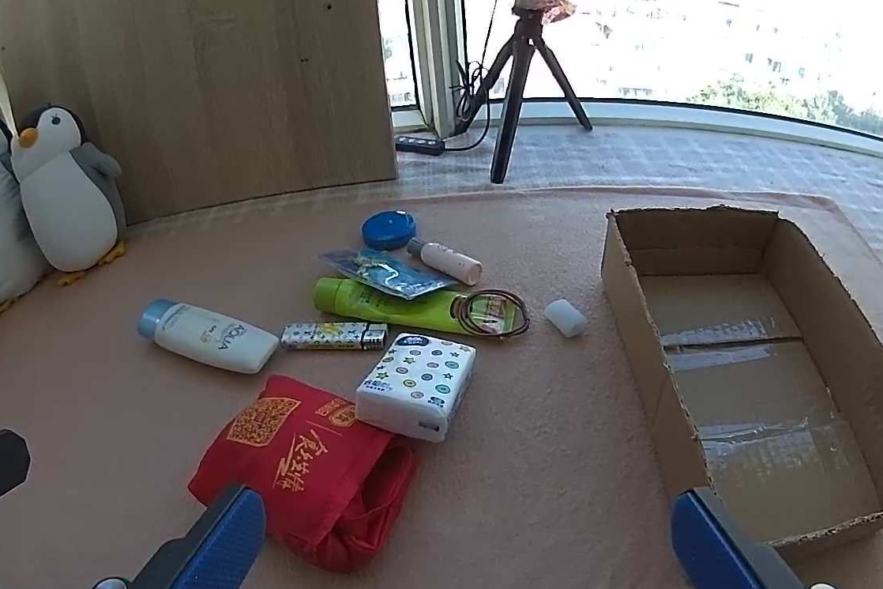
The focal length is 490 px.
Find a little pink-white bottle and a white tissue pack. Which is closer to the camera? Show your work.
Little pink-white bottle: at (452, 260), depth ≈ 39.3 cm
White tissue pack: at (417, 381), depth ≈ 28.2 cm
Depths: 28.2 < 39.3
Answer: white tissue pack
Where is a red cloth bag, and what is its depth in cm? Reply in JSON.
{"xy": [298, 472], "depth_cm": 24.1}
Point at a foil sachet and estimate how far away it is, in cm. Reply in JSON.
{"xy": [385, 270], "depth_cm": 38.6}
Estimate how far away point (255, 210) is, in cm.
51.2
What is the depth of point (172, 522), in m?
0.266
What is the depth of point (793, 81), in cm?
56.8
